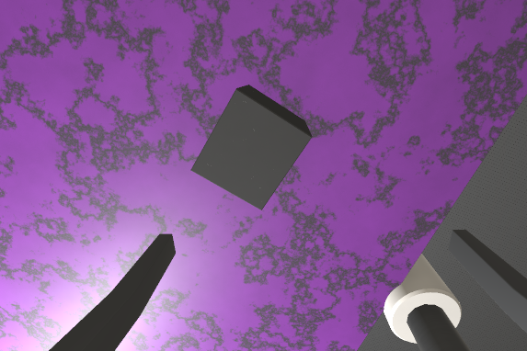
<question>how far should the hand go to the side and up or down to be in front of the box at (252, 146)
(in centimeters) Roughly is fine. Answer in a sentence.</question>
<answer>Aligning the claw with the box in the gripper's frame takes 3 cm to the left and 1 cm up.</answer>
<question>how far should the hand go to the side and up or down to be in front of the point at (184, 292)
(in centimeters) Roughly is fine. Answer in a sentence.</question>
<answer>Aligning the claw with the point at (184, 292) in the gripper's frame takes 14 cm to the left and 22 cm down.</answer>
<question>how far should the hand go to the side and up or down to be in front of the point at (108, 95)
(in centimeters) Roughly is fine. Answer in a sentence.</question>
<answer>Aligning the claw with the point at (108, 95) in the gripper's frame takes 19 cm to the left and 4 cm up.</answer>
